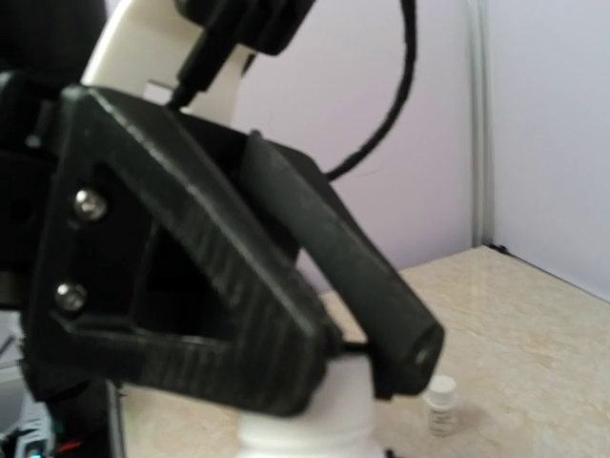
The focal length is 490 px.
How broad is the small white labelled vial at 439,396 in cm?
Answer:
3 cm
